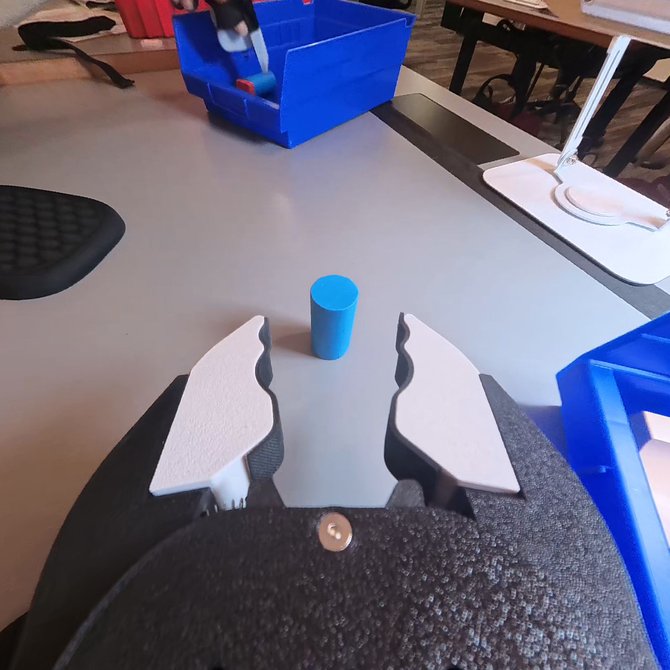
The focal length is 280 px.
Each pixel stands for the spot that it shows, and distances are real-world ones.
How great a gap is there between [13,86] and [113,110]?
21.3 centimetres

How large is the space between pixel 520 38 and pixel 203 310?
2032 mm

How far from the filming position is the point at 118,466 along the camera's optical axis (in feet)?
0.210

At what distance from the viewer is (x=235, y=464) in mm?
65

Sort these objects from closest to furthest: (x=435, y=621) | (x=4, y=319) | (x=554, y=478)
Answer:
1. (x=435, y=621)
2. (x=554, y=478)
3. (x=4, y=319)

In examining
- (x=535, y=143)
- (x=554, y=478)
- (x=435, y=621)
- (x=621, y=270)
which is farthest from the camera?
(x=535, y=143)

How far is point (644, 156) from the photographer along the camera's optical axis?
174.8 cm

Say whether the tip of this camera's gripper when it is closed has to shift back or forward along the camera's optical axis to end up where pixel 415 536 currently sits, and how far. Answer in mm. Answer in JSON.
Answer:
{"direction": "back", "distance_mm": 95}

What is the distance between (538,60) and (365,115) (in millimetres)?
1494

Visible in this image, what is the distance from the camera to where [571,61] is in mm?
1194

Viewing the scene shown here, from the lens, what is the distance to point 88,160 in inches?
14.03

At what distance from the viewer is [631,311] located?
0.830ft

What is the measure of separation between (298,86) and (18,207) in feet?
1.046

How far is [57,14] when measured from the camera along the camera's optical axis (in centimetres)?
63.2

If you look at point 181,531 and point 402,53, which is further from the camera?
point 402,53

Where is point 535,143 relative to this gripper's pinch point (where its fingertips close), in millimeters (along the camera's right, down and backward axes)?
(309, -287, -289)

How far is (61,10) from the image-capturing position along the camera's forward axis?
65.7 cm

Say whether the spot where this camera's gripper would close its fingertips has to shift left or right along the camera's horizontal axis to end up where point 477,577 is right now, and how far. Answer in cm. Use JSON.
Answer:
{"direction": "right", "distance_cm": 2.3}

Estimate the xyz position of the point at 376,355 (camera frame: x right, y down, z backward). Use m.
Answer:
(0.032, 0.016, -0.218)

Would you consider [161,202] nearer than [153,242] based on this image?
No

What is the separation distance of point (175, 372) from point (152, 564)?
181 mm

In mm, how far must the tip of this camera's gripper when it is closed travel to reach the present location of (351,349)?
80

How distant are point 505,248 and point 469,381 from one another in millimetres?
270

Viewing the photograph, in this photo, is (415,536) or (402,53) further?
(402,53)

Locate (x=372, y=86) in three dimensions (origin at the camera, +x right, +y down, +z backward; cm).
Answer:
(5.8, -38.9, -44.0)

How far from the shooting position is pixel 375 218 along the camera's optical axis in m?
0.315

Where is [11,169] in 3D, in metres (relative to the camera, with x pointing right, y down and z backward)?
(-0.391, -0.200, -0.339)
